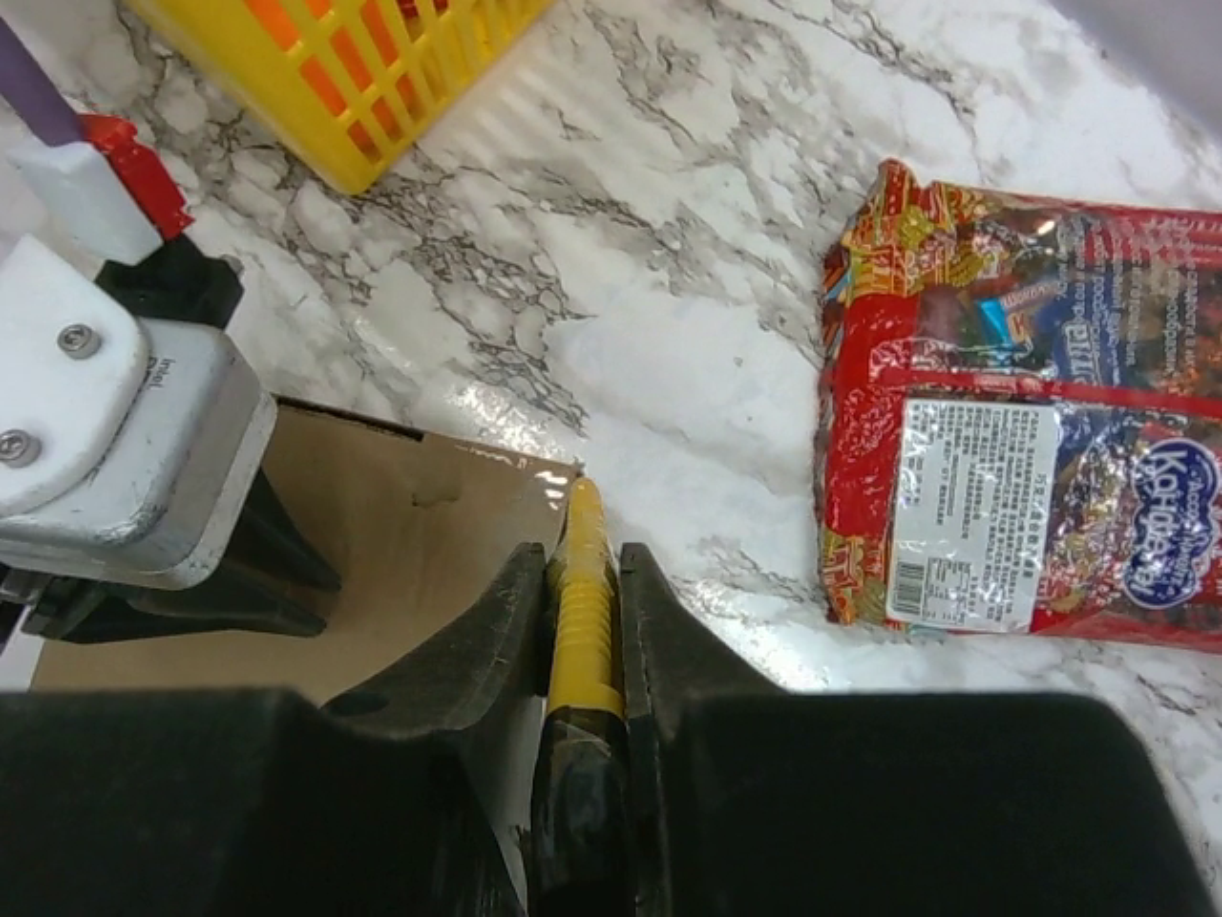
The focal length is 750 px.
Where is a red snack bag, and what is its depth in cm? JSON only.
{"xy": [1020, 438], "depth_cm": 31.2}
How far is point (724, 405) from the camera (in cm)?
35.7
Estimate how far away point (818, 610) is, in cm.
34.6
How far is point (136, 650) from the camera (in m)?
0.281
